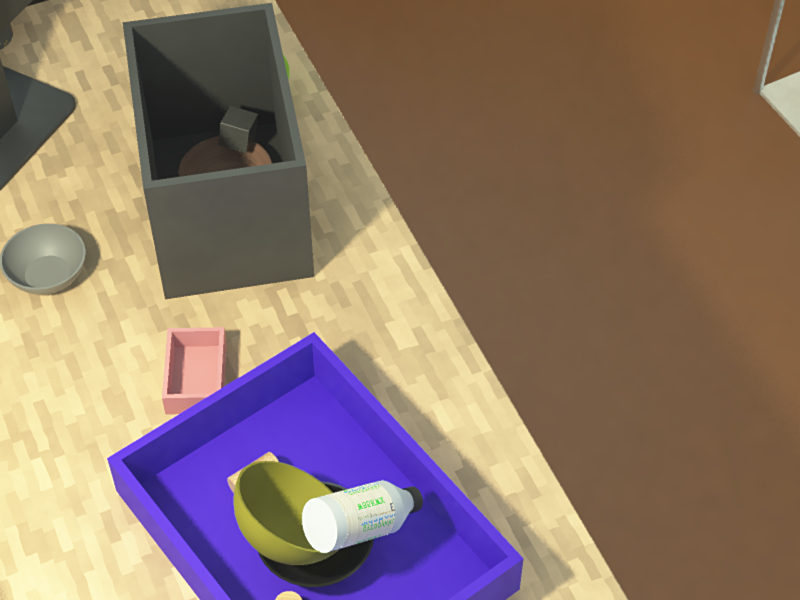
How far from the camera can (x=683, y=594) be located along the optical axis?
2647 mm

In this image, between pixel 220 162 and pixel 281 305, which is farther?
pixel 220 162

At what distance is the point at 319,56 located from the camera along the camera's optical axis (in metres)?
3.432

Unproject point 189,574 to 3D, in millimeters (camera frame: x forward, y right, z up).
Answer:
(1803, -239, -312)

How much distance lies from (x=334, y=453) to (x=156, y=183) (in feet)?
1.294

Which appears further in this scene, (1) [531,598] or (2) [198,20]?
(2) [198,20]

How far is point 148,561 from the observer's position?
1.861 m

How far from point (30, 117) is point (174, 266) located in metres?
0.405

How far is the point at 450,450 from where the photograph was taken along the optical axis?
6.407 feet

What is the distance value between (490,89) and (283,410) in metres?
1.540

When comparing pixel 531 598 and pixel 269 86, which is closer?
pixel 531 598

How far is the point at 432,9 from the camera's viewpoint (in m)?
3.523

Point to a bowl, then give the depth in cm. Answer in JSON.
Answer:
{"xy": [43, 258], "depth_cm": 213.5}

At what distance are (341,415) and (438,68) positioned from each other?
5.162ft

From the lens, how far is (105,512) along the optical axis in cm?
190.1

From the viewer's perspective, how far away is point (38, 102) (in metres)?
2.305

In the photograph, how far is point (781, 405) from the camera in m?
2.877

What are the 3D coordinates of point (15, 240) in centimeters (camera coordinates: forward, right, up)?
(211.5, -51.3, 7.9)
